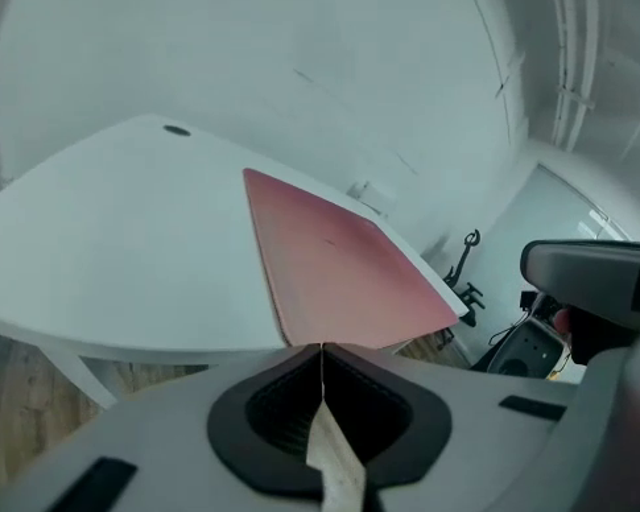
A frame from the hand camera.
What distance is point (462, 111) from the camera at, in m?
0.951
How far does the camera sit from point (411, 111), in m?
0.828
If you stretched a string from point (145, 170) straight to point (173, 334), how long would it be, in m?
0.230
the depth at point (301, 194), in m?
0.448
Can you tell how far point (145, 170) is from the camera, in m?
0.199
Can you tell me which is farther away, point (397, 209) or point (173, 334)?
point (397, 209)
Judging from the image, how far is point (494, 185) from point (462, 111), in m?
1.454
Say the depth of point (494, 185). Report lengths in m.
1.848
